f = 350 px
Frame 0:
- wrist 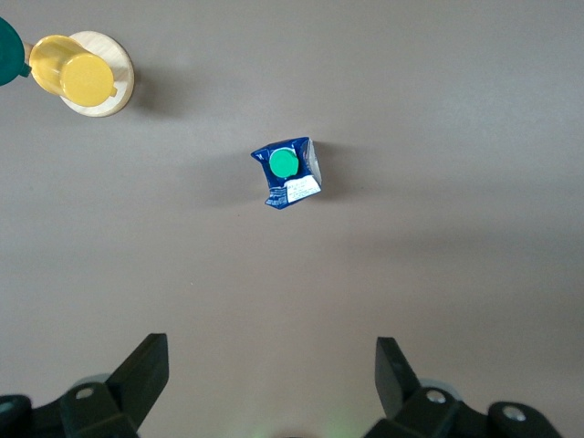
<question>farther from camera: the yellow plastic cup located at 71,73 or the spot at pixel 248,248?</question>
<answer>The spot at pixel 248,248.</answer>
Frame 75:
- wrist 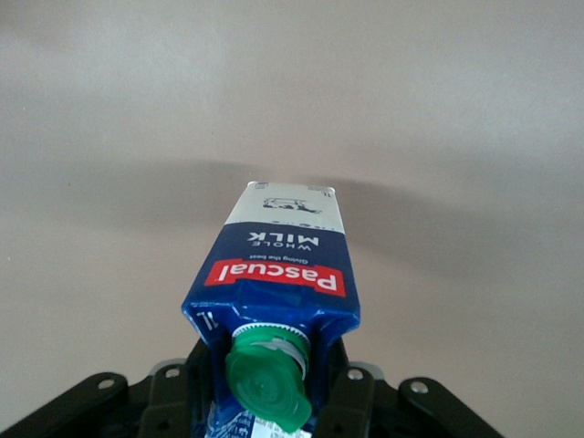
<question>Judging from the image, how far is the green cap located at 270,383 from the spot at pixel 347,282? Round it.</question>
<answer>2 in.</answer>
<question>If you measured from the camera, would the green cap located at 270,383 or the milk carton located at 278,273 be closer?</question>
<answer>The green cap.</answer>
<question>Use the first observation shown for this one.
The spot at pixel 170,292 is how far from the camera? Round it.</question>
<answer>25 in.</answer>
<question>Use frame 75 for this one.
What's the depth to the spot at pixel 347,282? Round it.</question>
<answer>6 in.</answer>
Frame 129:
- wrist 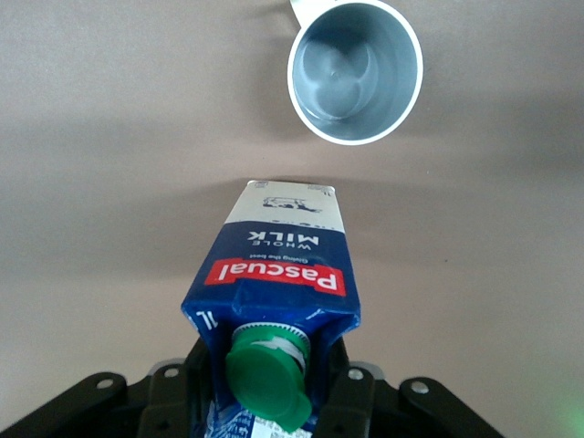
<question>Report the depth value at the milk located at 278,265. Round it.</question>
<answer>6 in.</answer>
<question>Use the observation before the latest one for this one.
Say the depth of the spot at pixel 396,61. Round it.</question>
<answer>16 in.</answer>
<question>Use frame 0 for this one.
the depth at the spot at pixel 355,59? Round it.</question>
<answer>22 in.</answer>
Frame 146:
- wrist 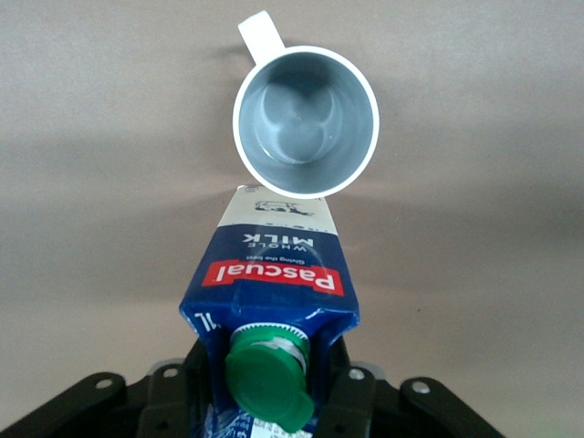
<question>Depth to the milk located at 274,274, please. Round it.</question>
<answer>6 in.</answer>
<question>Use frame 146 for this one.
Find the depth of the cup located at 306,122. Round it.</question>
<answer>11 in.</answer>
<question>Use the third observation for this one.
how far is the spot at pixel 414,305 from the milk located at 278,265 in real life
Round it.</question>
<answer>11 in.</answer>
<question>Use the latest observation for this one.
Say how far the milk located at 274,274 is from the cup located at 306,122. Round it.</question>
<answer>7 in.</answer>
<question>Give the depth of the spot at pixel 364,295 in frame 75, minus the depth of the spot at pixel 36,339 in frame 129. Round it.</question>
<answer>4 in.</answer>
